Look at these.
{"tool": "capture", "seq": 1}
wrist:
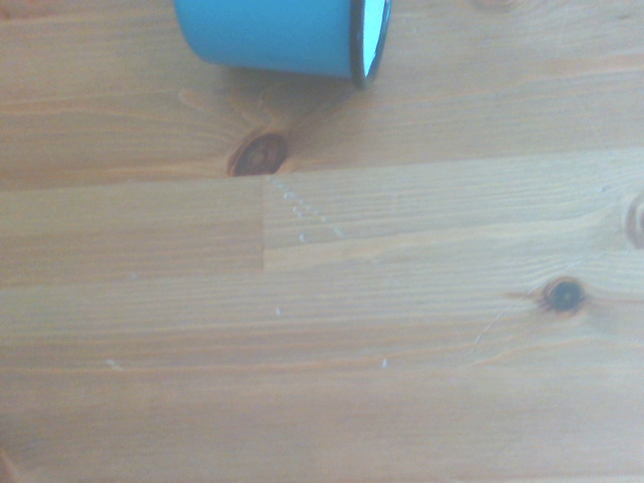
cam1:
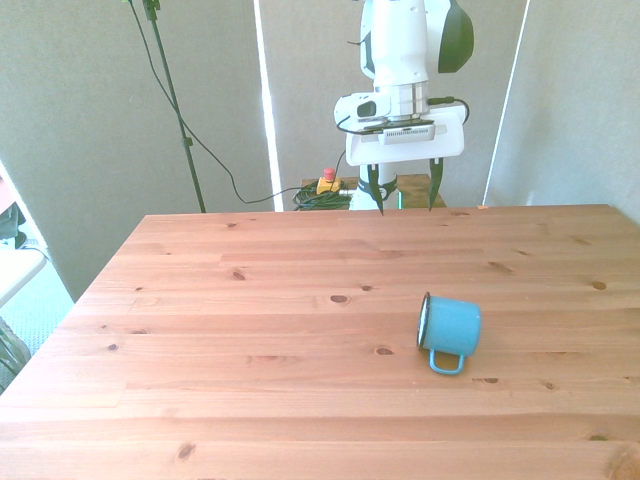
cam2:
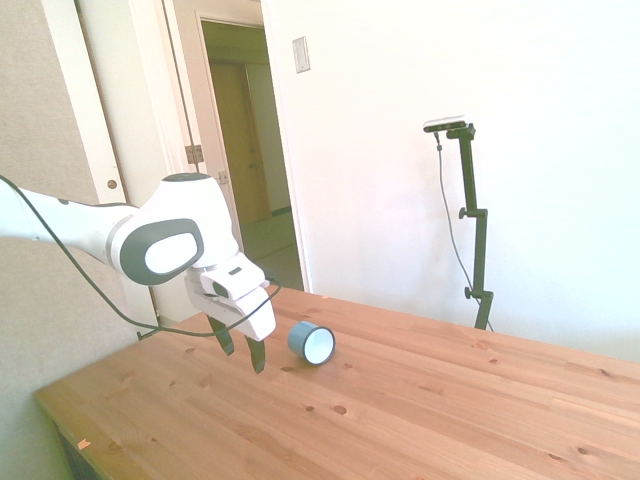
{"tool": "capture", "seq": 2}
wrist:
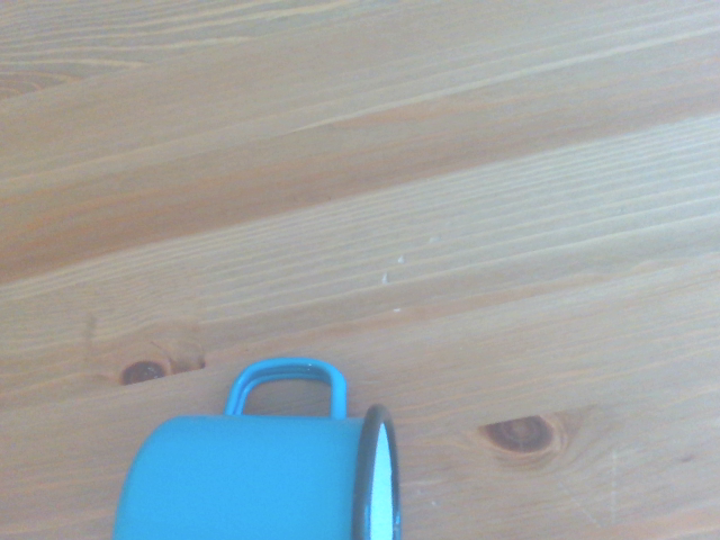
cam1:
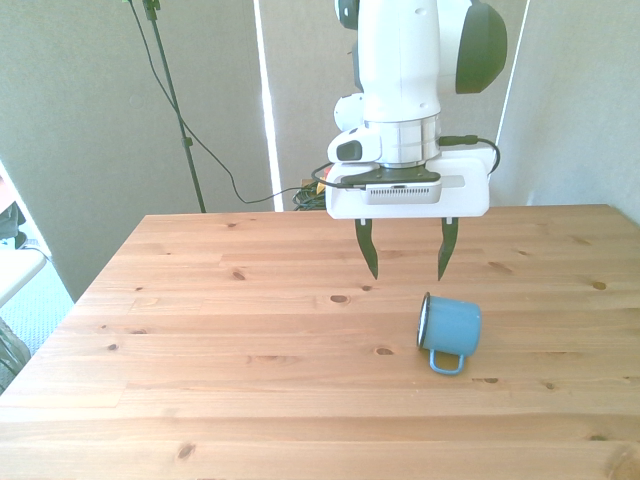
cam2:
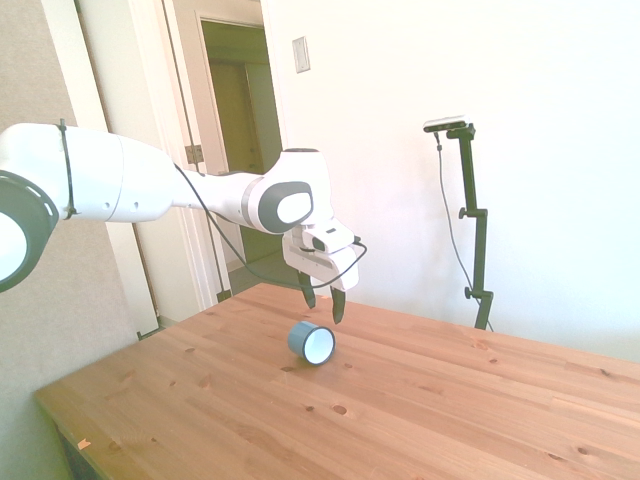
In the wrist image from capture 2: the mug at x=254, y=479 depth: 0.207 meters
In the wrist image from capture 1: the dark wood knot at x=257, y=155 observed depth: 0.295 meters
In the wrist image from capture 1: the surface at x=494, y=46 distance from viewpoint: 0.296 meters
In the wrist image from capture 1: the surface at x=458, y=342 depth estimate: 0.270 meters
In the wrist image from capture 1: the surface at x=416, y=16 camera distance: 0.302 meters
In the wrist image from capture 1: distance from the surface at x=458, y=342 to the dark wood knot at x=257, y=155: 0.129 meters
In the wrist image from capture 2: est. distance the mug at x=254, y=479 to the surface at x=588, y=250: 0.162 meters
